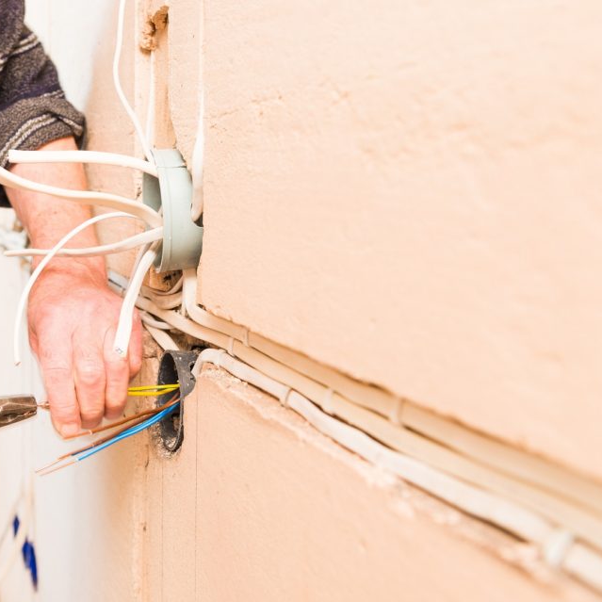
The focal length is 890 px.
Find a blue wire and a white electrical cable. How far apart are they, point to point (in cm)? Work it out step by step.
Blue wire: at (130, 431), depth ≈ 66.2 cm
White electrical cable: at (12, 177), depth ≈ 61.1 cm
Offset in the image plane ≈ 19.7 cm
Depth offset = 66.2 - 61.1 = 5.1 cm
Straight-line distance = √(offset in the image plane² + depth offset²) = √(19.7² + 5.1²) = 20.3 cm
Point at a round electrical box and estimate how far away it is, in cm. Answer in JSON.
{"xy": [173, 211], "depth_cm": 61.9}
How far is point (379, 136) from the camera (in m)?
0.428
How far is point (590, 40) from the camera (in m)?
0.354
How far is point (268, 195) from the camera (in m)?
0.509
